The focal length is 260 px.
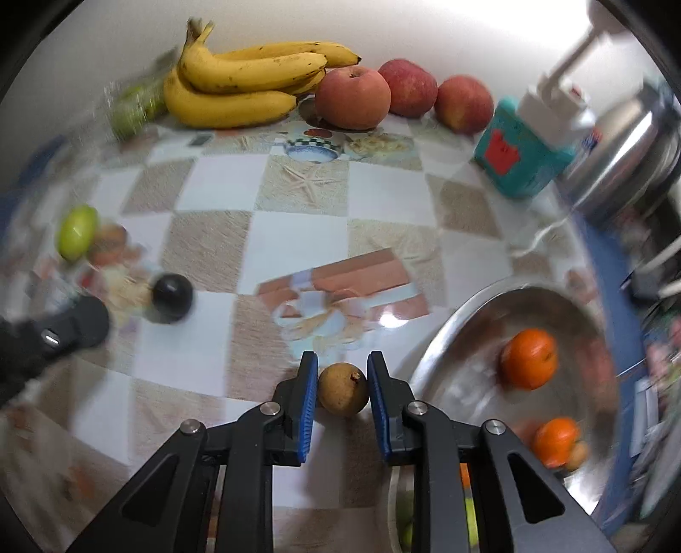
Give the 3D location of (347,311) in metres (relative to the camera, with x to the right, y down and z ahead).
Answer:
(0.005, 0.011, 0.154)

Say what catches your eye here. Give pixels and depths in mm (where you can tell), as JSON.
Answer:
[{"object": "small brown fruit", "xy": [342, 389], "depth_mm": 115}, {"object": "metal bowl", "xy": [460, 340]}]

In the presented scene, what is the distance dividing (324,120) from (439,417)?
10.65 inches

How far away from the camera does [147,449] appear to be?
0.11 metres

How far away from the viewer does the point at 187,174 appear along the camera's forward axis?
7.05 inches

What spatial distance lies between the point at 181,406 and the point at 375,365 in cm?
11.3

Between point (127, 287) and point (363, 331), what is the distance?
0.548 ft

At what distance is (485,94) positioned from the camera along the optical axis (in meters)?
0.20

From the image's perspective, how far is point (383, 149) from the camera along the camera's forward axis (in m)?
0.21

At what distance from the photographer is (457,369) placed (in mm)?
147

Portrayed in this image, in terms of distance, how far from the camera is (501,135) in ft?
0.60

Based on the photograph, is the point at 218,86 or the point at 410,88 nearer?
the point at 218,86

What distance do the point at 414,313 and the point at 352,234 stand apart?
0.218 feet

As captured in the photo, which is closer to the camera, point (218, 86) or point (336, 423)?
point (336, 423)

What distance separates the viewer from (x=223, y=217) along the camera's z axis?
167 mm

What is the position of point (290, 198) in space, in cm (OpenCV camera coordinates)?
(-3.5, -6.9, 17.9)

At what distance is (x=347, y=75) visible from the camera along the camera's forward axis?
7.03 inches
